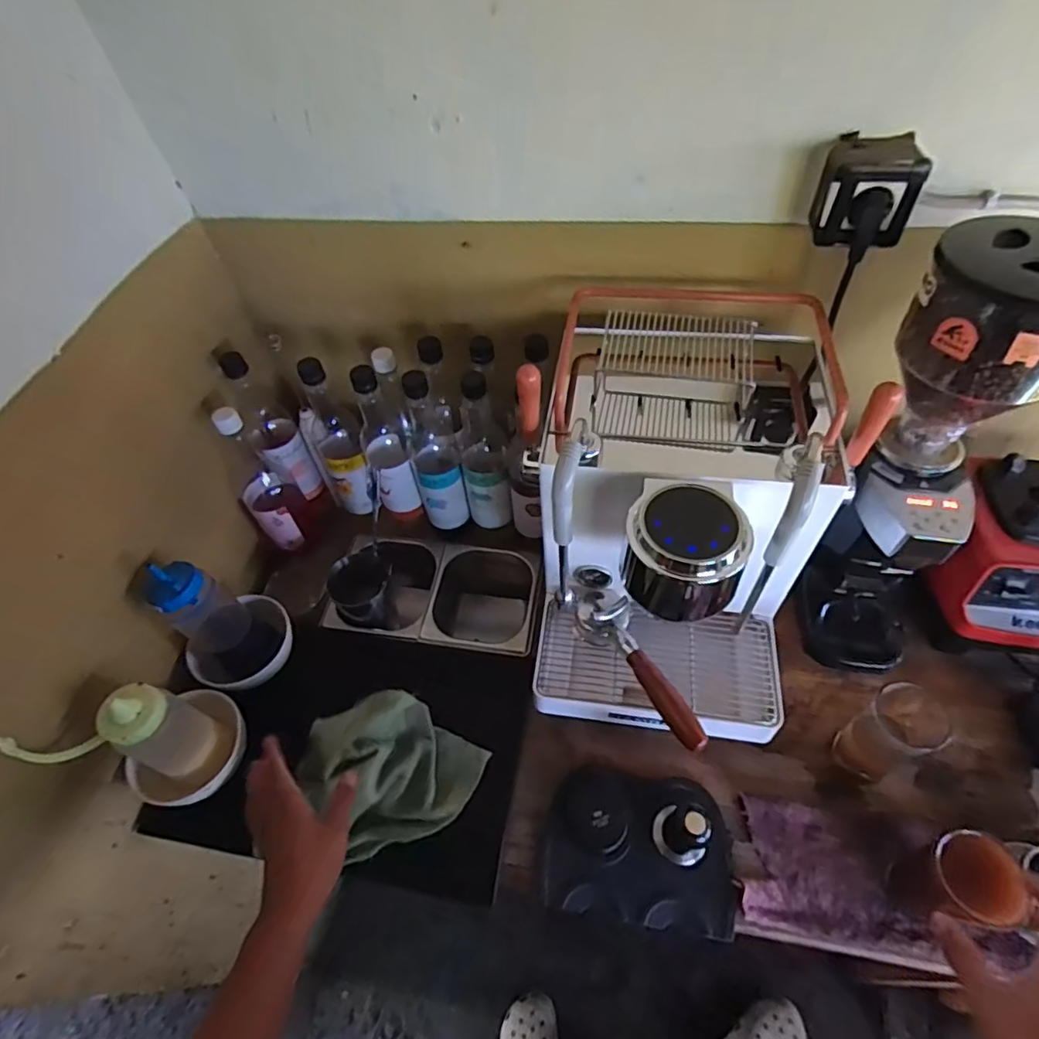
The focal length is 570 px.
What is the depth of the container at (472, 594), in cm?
88.5
